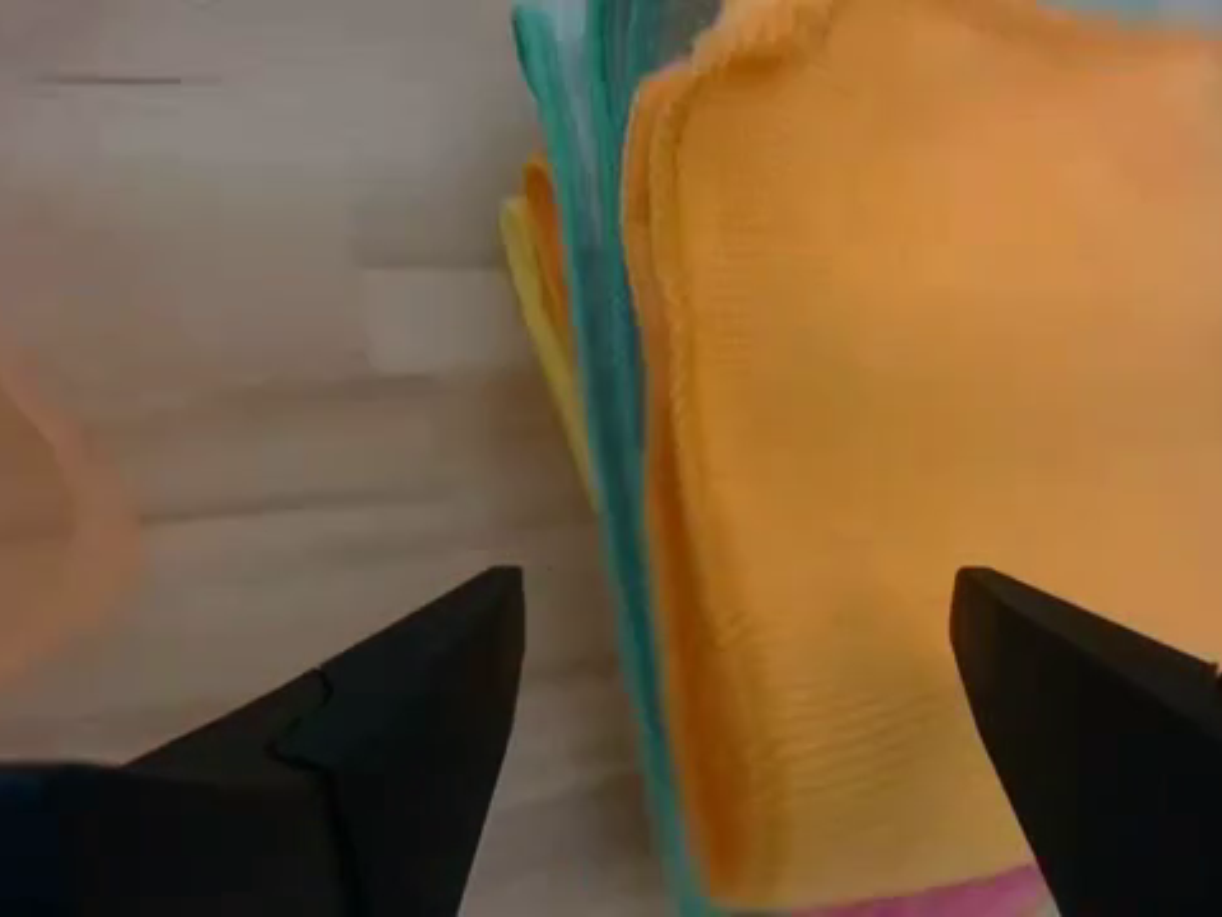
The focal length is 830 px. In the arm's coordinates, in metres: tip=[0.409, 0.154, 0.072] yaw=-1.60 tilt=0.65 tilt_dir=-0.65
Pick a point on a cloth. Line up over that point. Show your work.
Cloth: at (1006, 373)
Going straight down, the gripper lands at: (748, 612)
Gap right in the picture ≈ 0.050 m
Gap up in the picture ≈ 0.038 m
Picture right, in the arm's axes = (cos(yaw), sin(yaw)) = (cos(-1.60), sin(-1.60)) = (-0.029, -1.000)
Picture up, in the arm's axes = (-sin(yaw), cos(yaw)) = (1.000, -0.029)
Move = gap right × picture right + gap up × picture up = 0.050 × (-0.029, -1.000) + 0.038 × (1.000, -0.029) = (0.037, -0.051) m
Goal = tip + move = (0.409, 0.154) + (0.037, -0.051) = (0.446, 0.103) m
Length of the move = √(0.037² + (-0.051)²) = 0.063 m
Lined up before moving (within 0.02 m)? 0.063 ≥ 0.02, so no
